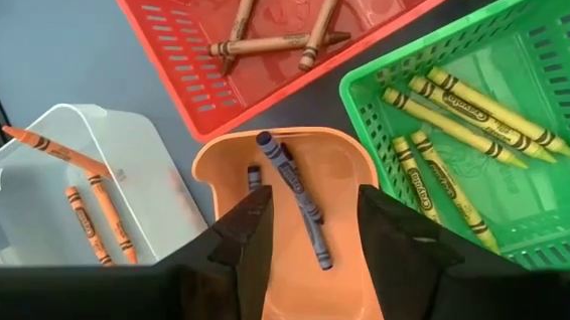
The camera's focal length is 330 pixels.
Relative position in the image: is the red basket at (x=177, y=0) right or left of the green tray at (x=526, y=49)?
Left
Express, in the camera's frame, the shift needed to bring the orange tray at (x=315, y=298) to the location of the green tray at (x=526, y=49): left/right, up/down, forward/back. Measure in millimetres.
113mm to the right, 163mm up and 51mm back
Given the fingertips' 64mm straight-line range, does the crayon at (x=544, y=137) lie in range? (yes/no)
No
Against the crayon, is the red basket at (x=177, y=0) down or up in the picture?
Up
